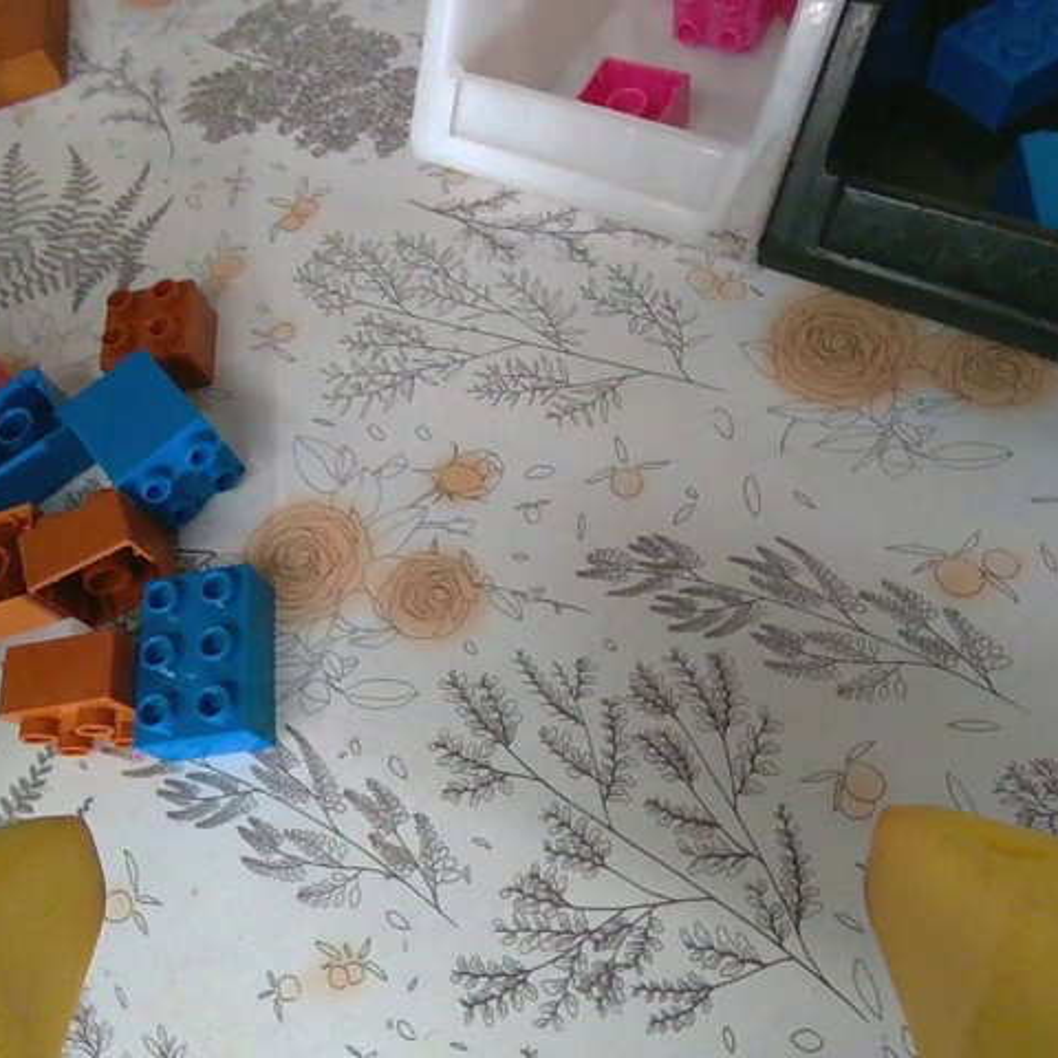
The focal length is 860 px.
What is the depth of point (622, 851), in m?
0.207
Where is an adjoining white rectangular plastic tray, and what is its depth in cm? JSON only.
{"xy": [499, 115], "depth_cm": 26.7}
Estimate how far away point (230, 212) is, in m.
0.331
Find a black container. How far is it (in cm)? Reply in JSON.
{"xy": [880, 214], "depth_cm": 22.2}
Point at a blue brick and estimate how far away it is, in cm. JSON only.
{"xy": [206, 684], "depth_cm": 22.5}
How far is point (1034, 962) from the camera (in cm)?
6.8
